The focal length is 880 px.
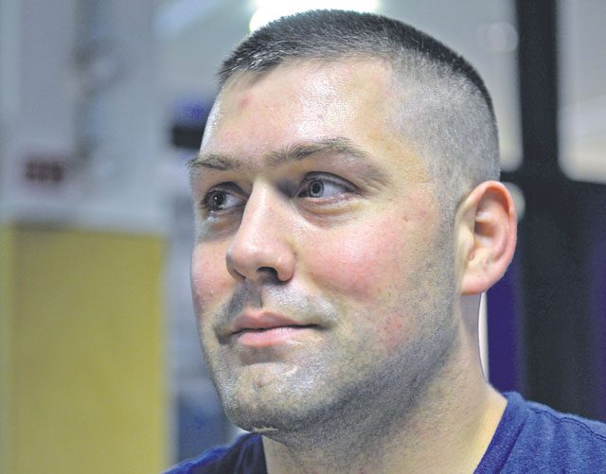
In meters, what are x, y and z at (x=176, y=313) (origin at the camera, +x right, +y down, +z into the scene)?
(-0.64, 0.39, 4.48)

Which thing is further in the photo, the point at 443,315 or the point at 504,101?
the point at 504,101

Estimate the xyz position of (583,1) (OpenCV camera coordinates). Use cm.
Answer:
(131, -110, 410)

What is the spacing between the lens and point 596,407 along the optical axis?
3256 millimetres

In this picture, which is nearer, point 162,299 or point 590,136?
point 162,299

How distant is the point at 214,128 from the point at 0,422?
1825mm

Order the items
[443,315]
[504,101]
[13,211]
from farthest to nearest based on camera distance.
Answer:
[504,101] > [13,211] > [443,315]

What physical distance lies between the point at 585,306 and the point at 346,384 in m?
2.41

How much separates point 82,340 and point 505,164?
1634 millimetres

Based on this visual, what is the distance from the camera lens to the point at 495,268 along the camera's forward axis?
4.21 feet

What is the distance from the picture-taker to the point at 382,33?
131cm

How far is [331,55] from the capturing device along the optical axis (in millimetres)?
1245

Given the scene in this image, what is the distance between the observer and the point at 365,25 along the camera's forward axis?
1316mm

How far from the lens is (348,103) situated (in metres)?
1.20

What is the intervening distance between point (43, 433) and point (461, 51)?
2929 millimetres

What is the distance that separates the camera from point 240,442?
4.77ft

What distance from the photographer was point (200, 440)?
14.6 ft

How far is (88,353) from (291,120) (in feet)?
6.36

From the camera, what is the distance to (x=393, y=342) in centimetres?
115

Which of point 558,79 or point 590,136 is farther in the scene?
point 590,136

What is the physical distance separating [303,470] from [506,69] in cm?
409

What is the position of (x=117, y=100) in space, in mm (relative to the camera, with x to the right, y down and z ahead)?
(-649, -478, 3090)

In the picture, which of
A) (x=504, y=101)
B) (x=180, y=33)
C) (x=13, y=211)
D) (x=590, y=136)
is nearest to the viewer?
(x=13, y=211)
